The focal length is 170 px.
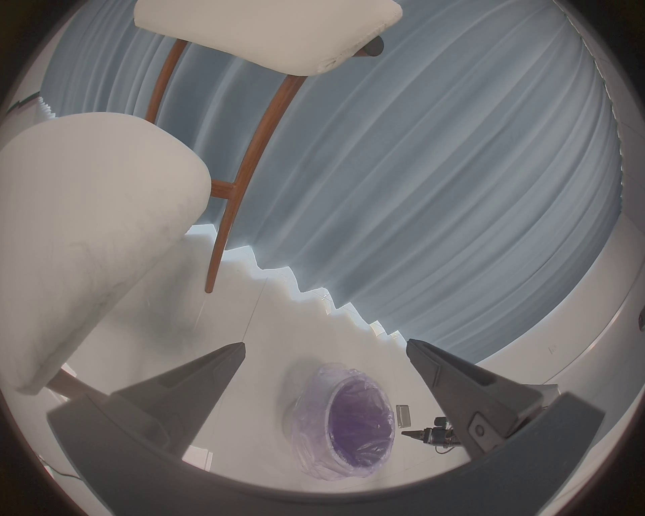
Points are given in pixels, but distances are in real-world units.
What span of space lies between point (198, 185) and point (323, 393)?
0.440 m

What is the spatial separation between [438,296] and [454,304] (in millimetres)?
204

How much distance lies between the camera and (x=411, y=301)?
78.2 cm

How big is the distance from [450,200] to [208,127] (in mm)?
800

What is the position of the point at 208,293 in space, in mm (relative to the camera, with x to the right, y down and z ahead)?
(-376, 114, 505)

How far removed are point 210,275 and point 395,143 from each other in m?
0.665

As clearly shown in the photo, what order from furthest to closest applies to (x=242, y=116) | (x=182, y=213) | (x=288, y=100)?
(x=242, y=116) > (x=288, y=100) > (x=182, y=213)

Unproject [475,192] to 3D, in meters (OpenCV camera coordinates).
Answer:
(0.518, -0.224, 0.452)

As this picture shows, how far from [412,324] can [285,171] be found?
1.002 m

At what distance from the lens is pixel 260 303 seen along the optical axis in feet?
2.028

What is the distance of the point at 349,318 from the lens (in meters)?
0.873

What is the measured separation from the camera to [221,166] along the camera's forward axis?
46.6 centimetres

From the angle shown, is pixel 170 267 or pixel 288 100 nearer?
pixel 288 100

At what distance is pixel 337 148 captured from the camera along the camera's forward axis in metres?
0.418

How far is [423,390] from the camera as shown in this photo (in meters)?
0.830

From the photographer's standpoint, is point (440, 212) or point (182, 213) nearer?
point (182, 213)

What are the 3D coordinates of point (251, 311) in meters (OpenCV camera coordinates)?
(-0.251, 0.188, 0.572)

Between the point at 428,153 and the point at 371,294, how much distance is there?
0.648 metres

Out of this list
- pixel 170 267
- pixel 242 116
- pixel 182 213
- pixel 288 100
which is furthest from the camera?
pixel 170 267

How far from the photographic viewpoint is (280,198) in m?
0.561

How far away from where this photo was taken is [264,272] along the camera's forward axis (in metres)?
0.723

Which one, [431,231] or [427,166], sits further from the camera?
[431,231]

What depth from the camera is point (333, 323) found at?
2.579ft
